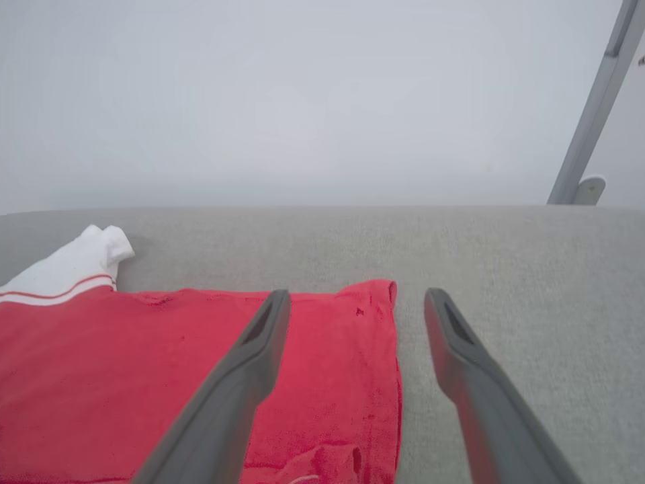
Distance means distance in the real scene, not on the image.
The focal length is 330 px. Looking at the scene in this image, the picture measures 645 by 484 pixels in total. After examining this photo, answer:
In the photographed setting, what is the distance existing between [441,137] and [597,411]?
1.248ft

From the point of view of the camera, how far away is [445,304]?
0.092m

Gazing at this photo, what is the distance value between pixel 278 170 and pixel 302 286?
0.983ft

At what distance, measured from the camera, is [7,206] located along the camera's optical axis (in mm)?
694

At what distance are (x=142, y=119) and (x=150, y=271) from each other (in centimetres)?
29.1

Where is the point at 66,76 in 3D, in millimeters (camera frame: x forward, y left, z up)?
(495, 372, 241)

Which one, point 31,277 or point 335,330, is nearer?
point 335,330

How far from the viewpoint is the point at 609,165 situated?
1.580ft

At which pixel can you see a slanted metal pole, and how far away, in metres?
(599, 101), 0.422 metres

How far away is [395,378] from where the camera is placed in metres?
0.227

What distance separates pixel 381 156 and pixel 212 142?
0.884 feet

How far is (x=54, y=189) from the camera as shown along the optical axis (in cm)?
65.3

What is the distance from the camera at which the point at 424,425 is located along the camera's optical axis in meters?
0.211

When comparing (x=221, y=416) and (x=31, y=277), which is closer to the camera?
(x=221, y=416)

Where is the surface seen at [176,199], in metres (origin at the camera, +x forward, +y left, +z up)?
(0.625, 0.266, 0.078)

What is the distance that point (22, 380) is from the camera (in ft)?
0.944

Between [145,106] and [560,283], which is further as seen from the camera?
[145,106]

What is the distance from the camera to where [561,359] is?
0.731 ft

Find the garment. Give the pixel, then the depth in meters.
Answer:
[123, 364], 0.279 meters
